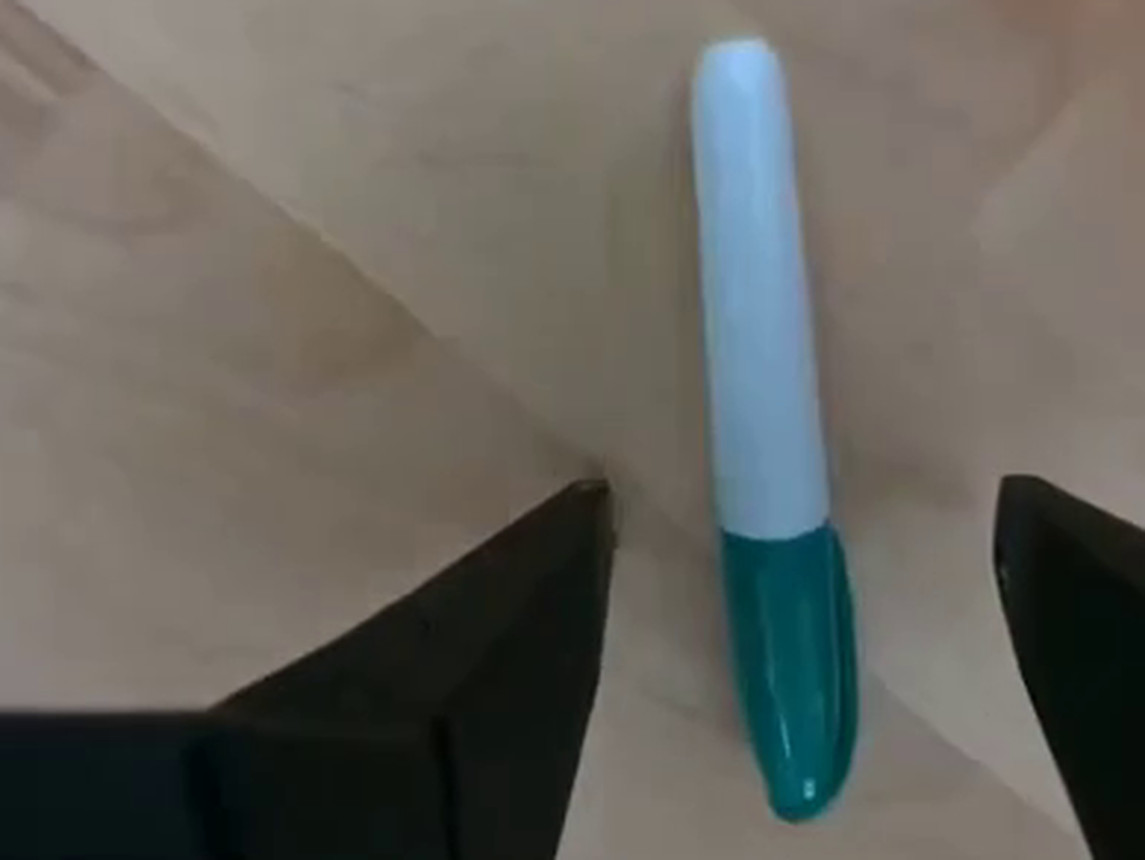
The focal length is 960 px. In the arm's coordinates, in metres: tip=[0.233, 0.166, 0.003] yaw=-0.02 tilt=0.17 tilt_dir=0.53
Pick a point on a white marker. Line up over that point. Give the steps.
White marker: pixel (752, 287)
Going straight down, the gripper lands at: (791, 509)
Gap right in the picture ≈ -0.005 m
Gap up in the picture ≈ 0.026 m
Picture right, in the arm's axes = (cos(yaw), sin(yaw)) = (cos(-0.02), sin(-0.02)) = (1.000, -0.020)
Picture up, in the arm's axes = (-sin(yaw), cos(yaw)) = (0.020, 1.000)
Move = gap right × picture right + gap up × picture up = -0.005 × (1.000, -0.020) + 0.026 × (0.020, 1.000) = (-0.004, 0.026) m
Goal = tip + move = (0.233, 0.166) + (-0.004, 0.026) = (0.229, 0.192) m
Distance to move = √((-0.004)² + 0.026²) = 0.026 m
Lined up already (within 0.02 m)? 0.026 ≥ 0.02, so no
